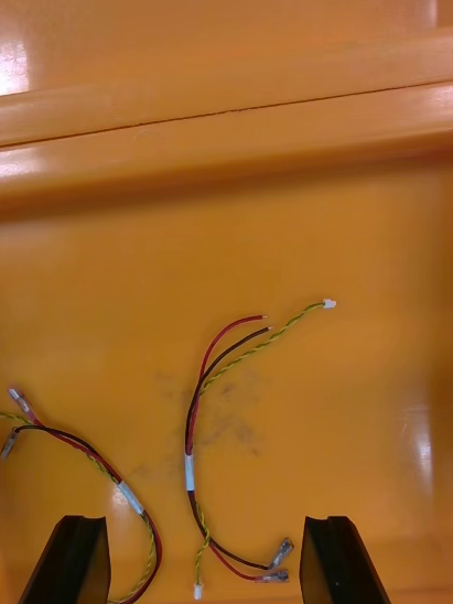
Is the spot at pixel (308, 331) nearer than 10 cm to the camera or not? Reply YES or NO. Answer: NO
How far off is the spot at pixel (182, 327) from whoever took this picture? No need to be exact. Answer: 23 cm
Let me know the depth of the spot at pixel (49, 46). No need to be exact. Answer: 19 cm
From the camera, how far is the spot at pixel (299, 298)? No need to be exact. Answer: 23 cm
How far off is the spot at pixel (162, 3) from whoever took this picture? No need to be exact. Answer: 19 cm
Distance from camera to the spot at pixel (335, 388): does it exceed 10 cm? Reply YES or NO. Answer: YES
